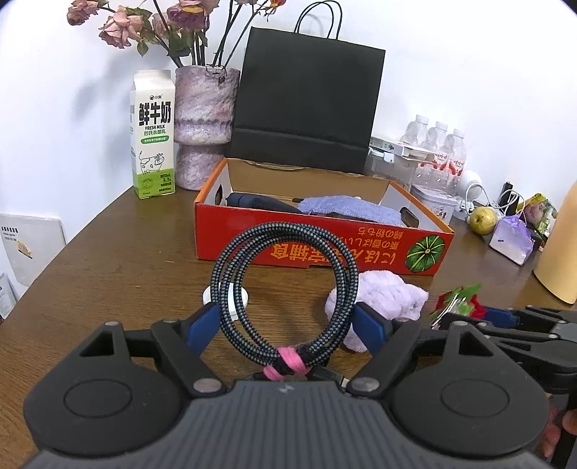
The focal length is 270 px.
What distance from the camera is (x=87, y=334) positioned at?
17.8cm

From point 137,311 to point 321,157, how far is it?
1.298 feet

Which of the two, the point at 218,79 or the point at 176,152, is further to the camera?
the point at 176,152

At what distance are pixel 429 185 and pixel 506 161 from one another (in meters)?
0.353

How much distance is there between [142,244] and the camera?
311 millimetres

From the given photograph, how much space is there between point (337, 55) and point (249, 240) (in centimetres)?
41.6

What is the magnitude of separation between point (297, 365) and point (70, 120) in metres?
0.760

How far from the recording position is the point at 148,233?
0.337 meters

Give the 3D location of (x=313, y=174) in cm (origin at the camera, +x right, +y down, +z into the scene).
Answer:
(4.9, -12.1, 48.4)

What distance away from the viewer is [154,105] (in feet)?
1.202

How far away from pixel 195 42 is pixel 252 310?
1.422ft

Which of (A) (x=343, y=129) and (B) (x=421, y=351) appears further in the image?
(A) (x=343, y=129)

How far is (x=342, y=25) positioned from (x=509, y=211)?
2.150ft

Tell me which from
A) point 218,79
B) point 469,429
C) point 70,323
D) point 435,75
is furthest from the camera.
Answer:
point 435,75

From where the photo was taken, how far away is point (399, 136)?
0.574 metres

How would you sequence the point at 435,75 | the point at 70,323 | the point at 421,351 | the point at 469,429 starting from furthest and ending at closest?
the point at 435,75, the point at 70,323, the point at 421,351, the point at 469,429

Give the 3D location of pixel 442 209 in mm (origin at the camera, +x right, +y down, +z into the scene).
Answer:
(342, -67, 520)

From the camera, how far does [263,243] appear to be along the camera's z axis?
6.18 inches

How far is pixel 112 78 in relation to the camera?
0.446 metres

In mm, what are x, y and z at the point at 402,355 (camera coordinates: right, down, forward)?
(36, 36, 74)

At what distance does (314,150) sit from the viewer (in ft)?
1.545

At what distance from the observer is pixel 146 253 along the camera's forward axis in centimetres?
29.8

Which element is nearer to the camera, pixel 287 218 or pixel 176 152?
pixel 287 218
